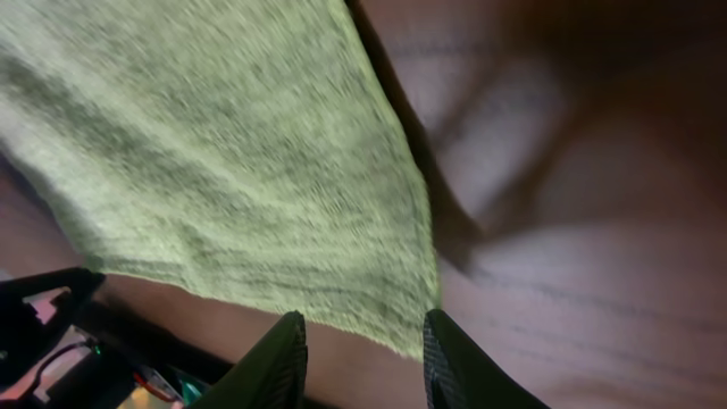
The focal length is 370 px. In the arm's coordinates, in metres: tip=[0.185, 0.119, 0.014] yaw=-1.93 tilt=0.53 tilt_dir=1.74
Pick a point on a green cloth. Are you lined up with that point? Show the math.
Green cloth: at (202, 140)
Spot straight below the gripper: (399, 267)
Offset right in the picture ≈ -0.072 m
Offset up in the picture ≈ 0.026 m
Picture right, in the arm's axes = (cos(yaw), sin(yaw)) = (cos(-1.93), sin(-1.93)) = (-0.352, -0.936)
Picture up, in the arm's axes = (-sin(yaw), cos(yaw)) = (0.936, -0.352)
Move = offset right × picture right + offset up × picture up = -0.072 × (-0.352, -0.936) + 0.026 × (0.936, -0.352) = (0.050, 0.058) m
Goal = tip + move = (0.185, 0.119) + (0.050, 0.058) = (0.235, 0.177) m
Length of the move = √(0.050² + 0.058²) = 0.077 m
Lined up (within 0.02 m)? 0.077 ≥ 0.02, so no
